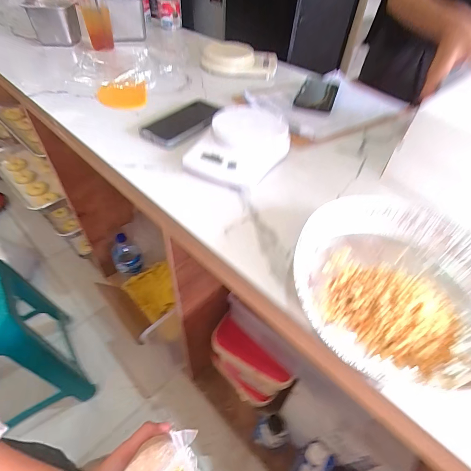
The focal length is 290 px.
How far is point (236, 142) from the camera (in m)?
0.47
